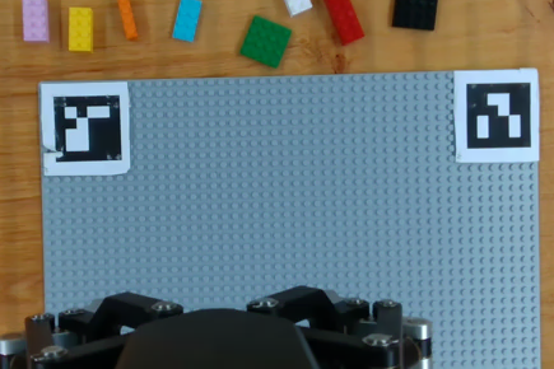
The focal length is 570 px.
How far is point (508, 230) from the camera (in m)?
0.45
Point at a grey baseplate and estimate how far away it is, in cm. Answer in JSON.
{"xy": [294, 185], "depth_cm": 44.3}
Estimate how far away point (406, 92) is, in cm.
44.5
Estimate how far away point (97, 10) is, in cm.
44.1
